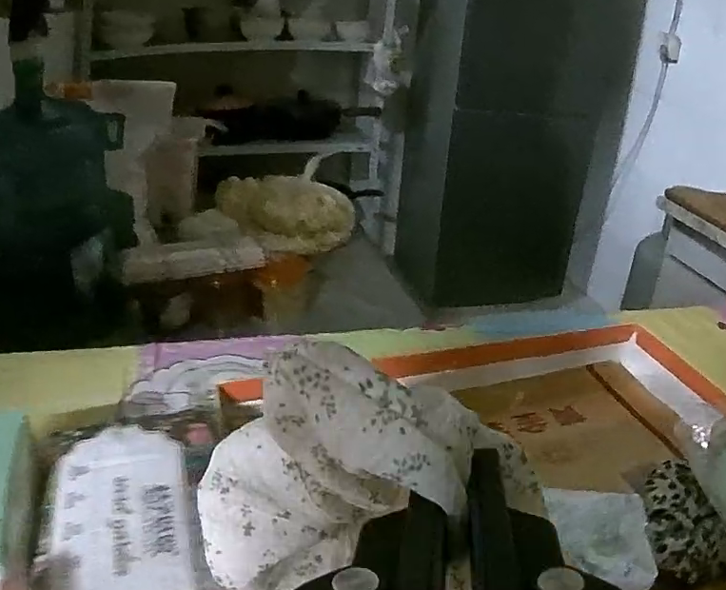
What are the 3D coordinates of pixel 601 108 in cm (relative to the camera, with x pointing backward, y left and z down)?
(-195.3, -86.0, -70.4)

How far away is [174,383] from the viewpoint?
36.6cm

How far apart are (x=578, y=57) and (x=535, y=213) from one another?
1.970 ft

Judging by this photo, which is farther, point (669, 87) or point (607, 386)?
point (669, 87)

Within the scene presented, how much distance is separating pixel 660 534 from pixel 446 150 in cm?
174.0

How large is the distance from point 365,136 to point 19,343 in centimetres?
140.9

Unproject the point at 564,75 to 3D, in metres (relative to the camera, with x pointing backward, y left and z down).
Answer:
(-1.820, -0.667, -0.762)

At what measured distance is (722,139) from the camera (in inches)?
60.87

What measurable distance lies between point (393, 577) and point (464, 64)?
1.834 meters

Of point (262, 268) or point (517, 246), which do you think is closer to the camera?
point (262, 268)

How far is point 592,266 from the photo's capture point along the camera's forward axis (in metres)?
2.293

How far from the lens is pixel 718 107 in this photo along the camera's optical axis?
1.539 metres

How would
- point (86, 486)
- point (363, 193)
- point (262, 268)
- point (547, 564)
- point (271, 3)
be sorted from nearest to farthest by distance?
point (547, 564) → point (86, 486) → point (262, 268) → point (271, 3) → point (363, 193)

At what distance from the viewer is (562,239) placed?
86.04 inches

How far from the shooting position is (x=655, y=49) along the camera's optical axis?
1775 mm

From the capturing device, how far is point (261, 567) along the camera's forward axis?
0.389 feet

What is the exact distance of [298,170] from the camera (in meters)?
2.044

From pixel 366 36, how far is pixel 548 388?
5.629ft

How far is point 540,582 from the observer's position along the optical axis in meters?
0.073

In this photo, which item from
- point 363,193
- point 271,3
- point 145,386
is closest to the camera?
point 145,386

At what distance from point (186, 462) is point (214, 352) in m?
0.183

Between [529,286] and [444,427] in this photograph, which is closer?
[444,427]

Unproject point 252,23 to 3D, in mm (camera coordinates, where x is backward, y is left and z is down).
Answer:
(-1696, 376, -854)
